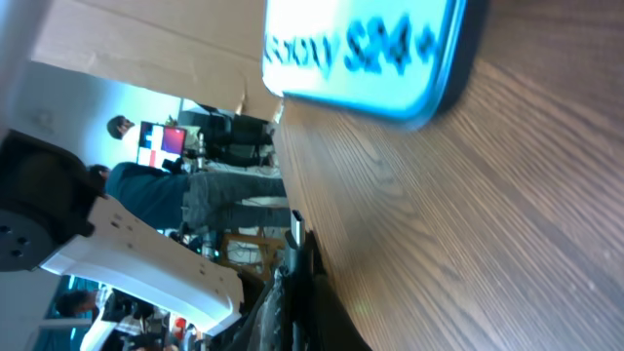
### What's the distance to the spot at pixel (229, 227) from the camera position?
Close to 164.4cm.

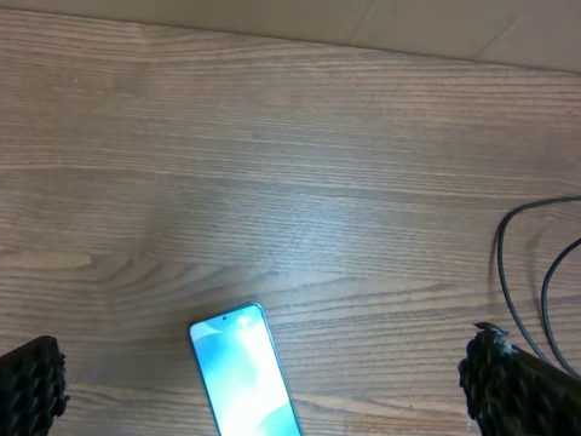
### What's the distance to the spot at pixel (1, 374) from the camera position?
Close to 6.5cm.

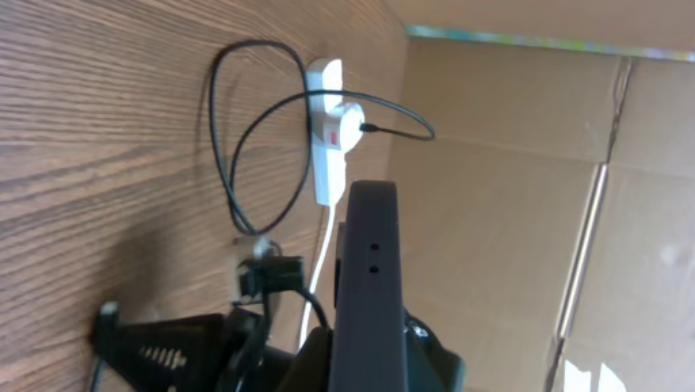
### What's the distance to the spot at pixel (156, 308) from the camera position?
Close to 35.6cm.

